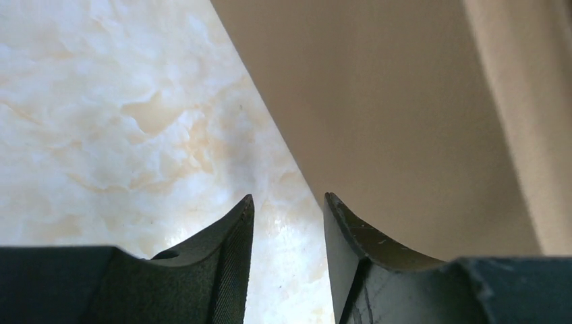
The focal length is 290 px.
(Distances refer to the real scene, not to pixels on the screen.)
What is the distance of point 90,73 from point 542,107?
0.256 metres

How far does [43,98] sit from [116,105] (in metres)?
0.042

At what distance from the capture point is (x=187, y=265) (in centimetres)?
6.1

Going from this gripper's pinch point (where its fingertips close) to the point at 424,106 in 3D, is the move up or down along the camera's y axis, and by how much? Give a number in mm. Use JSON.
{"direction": "up", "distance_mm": 43}

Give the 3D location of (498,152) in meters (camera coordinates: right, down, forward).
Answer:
(0.079, -0.003, 0.109)

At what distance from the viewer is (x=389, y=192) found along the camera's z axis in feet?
0.576

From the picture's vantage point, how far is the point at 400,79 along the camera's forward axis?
12.7 centimetres

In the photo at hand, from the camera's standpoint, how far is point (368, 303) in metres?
0.064

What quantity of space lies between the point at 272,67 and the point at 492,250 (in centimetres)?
17.3

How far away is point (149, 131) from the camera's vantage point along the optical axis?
218 millimetres

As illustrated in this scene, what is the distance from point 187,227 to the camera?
0.231 meters

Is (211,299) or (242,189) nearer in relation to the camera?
(211,299)

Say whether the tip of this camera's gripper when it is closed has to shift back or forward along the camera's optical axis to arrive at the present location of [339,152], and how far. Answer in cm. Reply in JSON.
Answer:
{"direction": "forward", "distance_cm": 5.0}

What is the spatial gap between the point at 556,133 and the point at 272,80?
170mm

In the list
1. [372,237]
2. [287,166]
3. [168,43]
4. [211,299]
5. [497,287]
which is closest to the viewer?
[497,287]

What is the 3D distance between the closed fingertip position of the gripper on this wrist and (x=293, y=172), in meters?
0.122

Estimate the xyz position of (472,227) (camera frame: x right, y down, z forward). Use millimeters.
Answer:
(87, 31, 138)

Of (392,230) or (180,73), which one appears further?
(180,73)

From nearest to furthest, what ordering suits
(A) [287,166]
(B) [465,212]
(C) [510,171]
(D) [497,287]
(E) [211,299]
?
(D) [497,287]
(E) [211,299]
(C) [510,171]
(B) [465,212]
(A) [287,166]

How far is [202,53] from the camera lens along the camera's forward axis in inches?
9.16

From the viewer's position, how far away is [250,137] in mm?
252

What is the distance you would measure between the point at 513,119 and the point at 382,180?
80mm

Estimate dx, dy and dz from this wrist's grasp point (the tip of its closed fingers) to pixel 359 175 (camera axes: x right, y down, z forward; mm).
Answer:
(45, -10, 45)

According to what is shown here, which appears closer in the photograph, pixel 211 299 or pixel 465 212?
pixel 211 299

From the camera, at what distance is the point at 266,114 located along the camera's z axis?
0.847 feet

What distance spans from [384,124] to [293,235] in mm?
158

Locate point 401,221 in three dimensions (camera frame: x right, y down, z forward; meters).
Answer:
(0.068, 0.037, 0.181)
